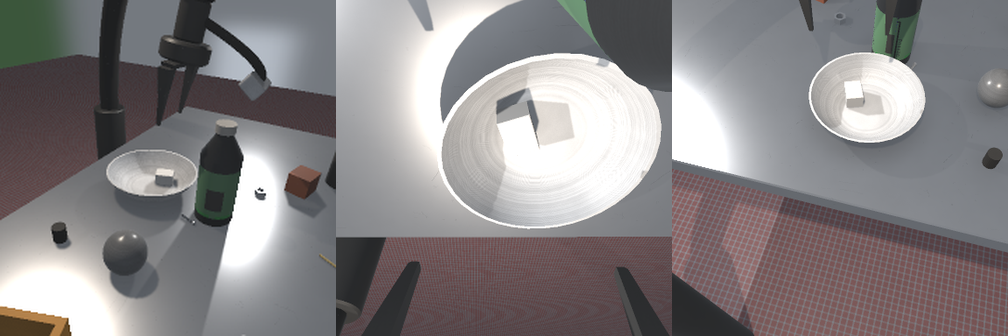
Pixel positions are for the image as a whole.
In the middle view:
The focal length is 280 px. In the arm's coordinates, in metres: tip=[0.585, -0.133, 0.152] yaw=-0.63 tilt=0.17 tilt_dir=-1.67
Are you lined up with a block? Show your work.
Block: at (517, 129)
Going straight down, the gripper lands at: (505, 137)
Gap right in the image ≈ 0.009 m
Gap up in the image ≈ 0.008 m
Image right, in the arm's axes = (cos(yaw), sin(yaw)) = (cos(-0.63), sin(-0.63)) = (0.808, -0.589)
Image up, in the arm's axes = (-sin(yaw), cos(yaw)) = (0.589, 0.808)
Move = gap right × image right + gap up × image up = 0.009 × (0.808, -0.589) + 0.008 × (0.589, 0.808) = (0.012, 0.001) m
New position = tip + move = (0.585, -0.133) + (0.012, 0.001) = (0.597, -0.132) m
Length of the move = √(0.012² + 0.001²) = 0.012 m
Lined up (within 0.02 m)? 0.012 < 0.02, so yes
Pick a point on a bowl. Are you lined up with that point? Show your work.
Bowl: at (574, 134)
Going straight down, the gripper lands at: (505, 137)
Gap right in the image ≈ 0.060 m
Gap up in the image ≈ -0.016 m
Image right, in the arm's axes = (cos(yaw), sin(yaw)) = (cos(-0.63), sin(-0.63)) = (0.808, -0.589)
Image up, in the arm's axes = (-sin(yaw), cos(yaw)) = (0.589, 0.808)
Move = gap right × image right + gap up × image up = 0.060 × (0.808, -0.589) + (-0.016) × (0.589, 0.808) = (0.039, -0.048) m
New position = tip + move = (0.585, -0.133) + (0.039, -0.048) = (0.624, -0.181) m
Length of the move = √(0.039² + (-0.048)²) = 0.062 m
Lined up (within 0.02 m)? 0.062 ≥ 0.02, so no
